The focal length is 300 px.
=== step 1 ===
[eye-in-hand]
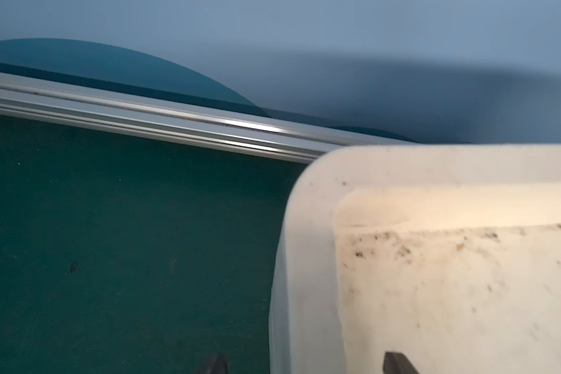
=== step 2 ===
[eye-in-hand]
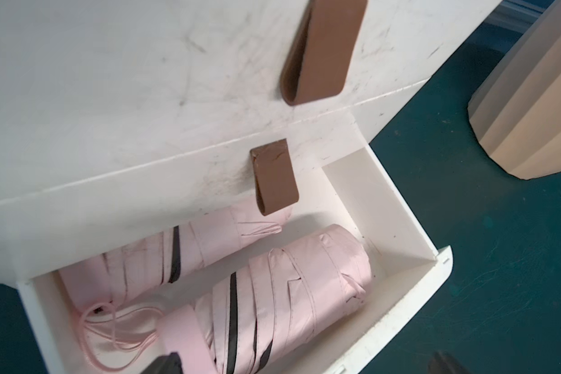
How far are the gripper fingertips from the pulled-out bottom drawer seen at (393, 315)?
12.1 centimetres.
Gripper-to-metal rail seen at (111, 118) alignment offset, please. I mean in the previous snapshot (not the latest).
20.3 centimetres to the left, 0.0 centimetres up.
